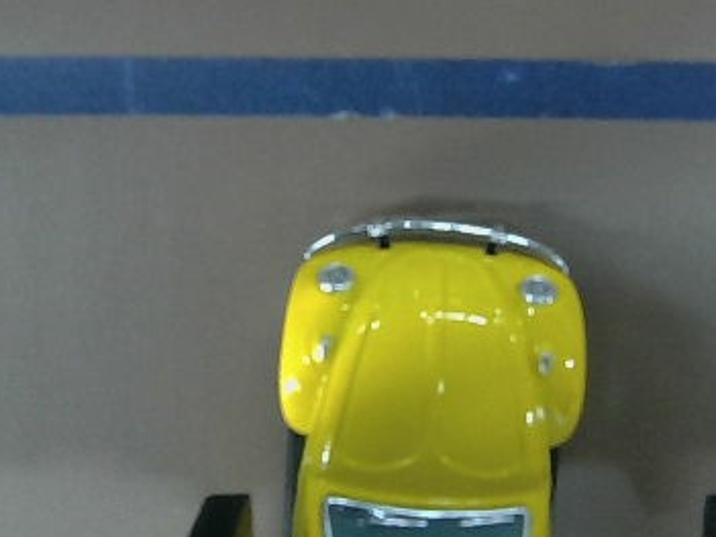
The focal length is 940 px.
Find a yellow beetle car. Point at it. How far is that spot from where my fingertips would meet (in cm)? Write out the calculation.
Where the fingertips would meet: at (474, 534), depth ≈ 16.0 cm
Yellow beetle car: at (433, 333), depth ≈ 13.6 cm
Forward = object depth − fingertip depth = 13.6 − 16.0 = -2.4 cm
Right of the fingertips ≈ -0.8 cm
Down from the fingertips ≈ -3.8 cm
Straight-line distance = √(forward² + right² + down²) = √((-2.4)² + (-0.8)² + (-3.8)²) = 4.6 cm
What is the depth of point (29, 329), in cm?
16.8
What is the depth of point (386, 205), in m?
0.166
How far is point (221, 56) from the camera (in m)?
0.162
